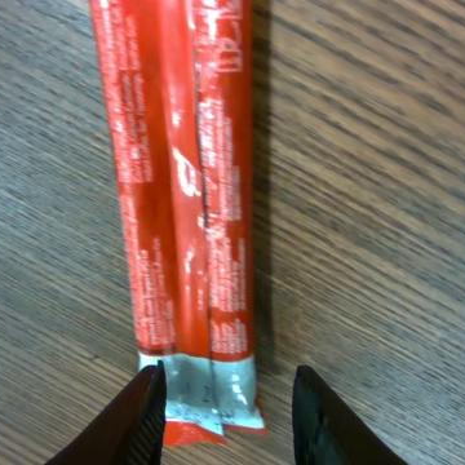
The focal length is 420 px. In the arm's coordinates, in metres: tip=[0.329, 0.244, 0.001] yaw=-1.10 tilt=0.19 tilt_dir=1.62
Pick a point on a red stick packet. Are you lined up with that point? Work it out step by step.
Red stick packet: pixel (187, 194)
Going straight down, the gripper lands at: (228, 380)
Error right in the picture ≈ -0.009 m
Error up in the picture ≈ 0.044 m
Picture right, in the arm's axes = (cos(yaw), sin(yaw)) = (cos(-1.10), sin(-1.10)) = (0.454, -0.891)
Picture up, in the arm's axes = (-sin(yaw), cos(yaw)) = (0.891, 0.454)
Move = error right × picture right + error up × picture up = -0.009 × (0.454, -0.891) + 0.044 × (0.891, 0.454) = (0.035, 0.028) m
Goal = tip + move = (0.329, 0.244) + (0.035, 0.028) = (0.364, 0.272) m
Length of the move = √(0.035² + 0.028²) = 0.045 m
Lined up (within 0.02 m)? 0.045 ≥ 0.02, so no
